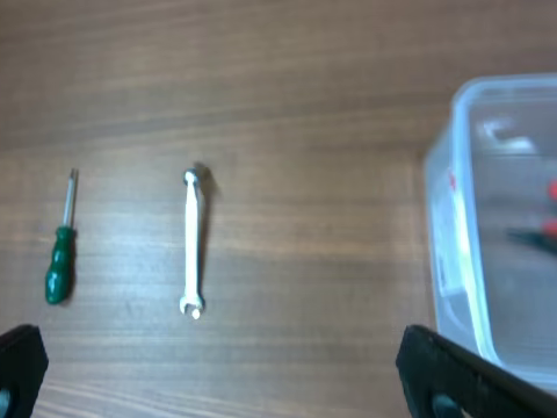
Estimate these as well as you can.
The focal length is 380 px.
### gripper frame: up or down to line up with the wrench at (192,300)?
down

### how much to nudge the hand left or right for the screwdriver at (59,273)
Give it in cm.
left by 15.3

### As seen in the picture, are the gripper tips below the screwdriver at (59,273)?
yes

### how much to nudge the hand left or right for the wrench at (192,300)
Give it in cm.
left by 2.9

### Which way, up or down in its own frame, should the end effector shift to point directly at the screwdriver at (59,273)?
down

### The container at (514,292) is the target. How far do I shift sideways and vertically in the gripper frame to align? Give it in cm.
right by 22.9 and down by 11.6

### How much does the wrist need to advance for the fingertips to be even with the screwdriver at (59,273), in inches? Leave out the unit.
8.5

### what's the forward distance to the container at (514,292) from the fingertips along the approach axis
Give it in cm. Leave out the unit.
16.6

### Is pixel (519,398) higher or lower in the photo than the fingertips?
lower

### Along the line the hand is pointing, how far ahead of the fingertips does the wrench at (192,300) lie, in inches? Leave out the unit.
7.6

